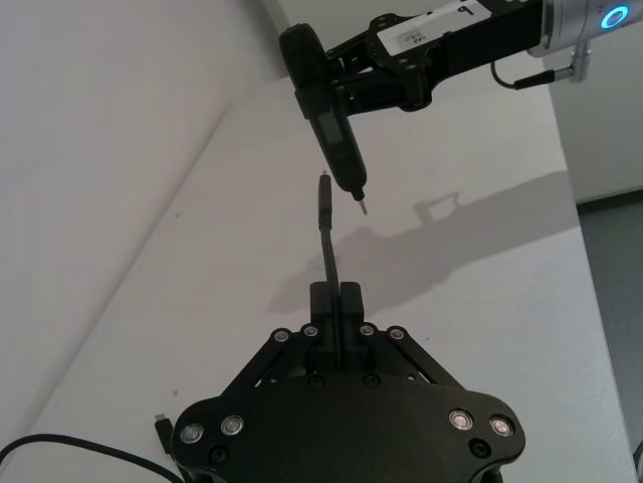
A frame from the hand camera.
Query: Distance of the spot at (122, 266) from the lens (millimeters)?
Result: Somewhere near 486 mm.
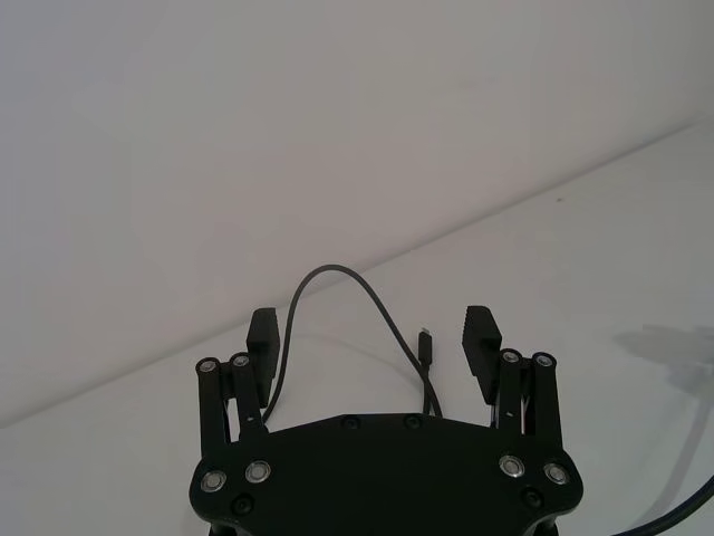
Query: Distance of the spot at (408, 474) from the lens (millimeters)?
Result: Somewhere near 102 mm.
